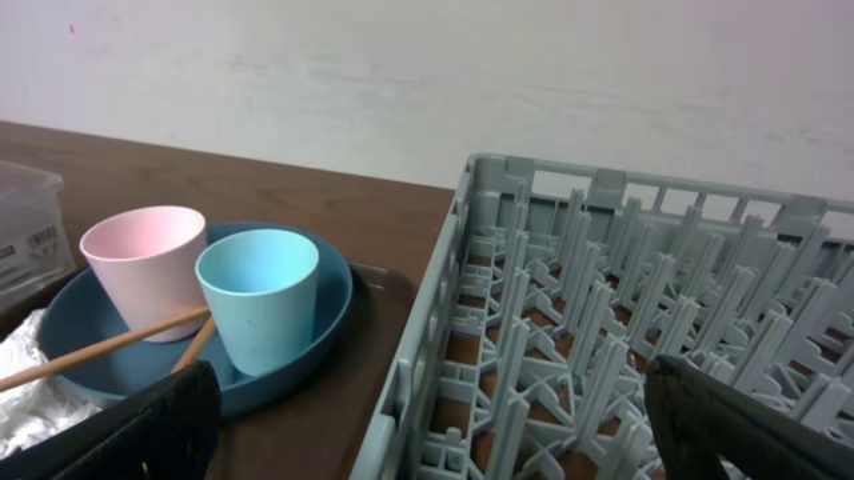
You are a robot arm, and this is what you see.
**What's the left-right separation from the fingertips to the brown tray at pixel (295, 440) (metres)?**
Just about 0.080 m left.

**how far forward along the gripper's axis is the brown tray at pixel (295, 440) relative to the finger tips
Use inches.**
4.7 in from the fingertips.

